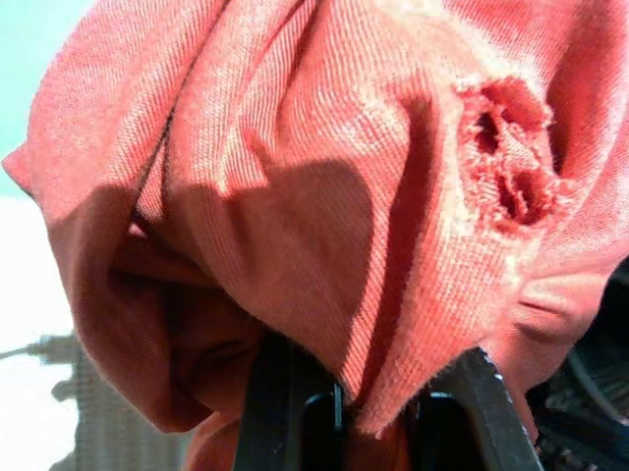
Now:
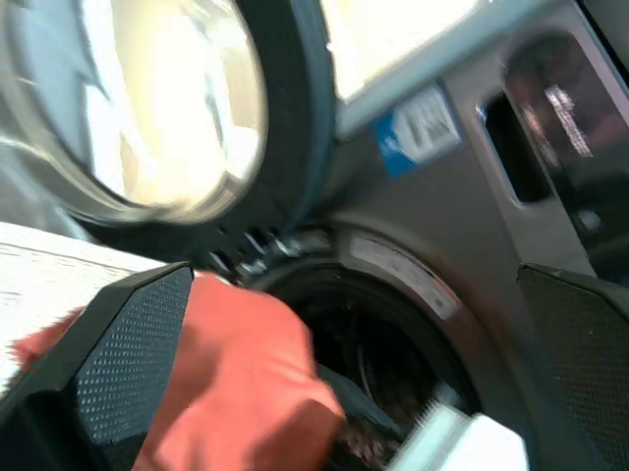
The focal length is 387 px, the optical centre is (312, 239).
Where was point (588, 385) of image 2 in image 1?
on the gripper
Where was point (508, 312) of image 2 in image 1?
out of view
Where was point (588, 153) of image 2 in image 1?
out of view
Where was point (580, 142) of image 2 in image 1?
out of view
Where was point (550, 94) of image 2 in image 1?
out of view
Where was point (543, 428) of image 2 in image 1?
out of view
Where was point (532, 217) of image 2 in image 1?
out of view
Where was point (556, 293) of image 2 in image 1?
on the gripper
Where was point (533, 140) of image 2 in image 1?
out of view
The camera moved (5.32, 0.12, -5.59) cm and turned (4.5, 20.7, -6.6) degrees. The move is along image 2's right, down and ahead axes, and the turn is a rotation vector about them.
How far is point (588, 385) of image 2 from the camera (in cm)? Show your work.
Match in image 1: it moves with the camera, so can't triangulate
Depth by eye ≈ 8.2 cm
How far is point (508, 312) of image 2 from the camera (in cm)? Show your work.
Match in image 1: out of view, so can't triangulate
Depth by eye ≈ 29.1 cm
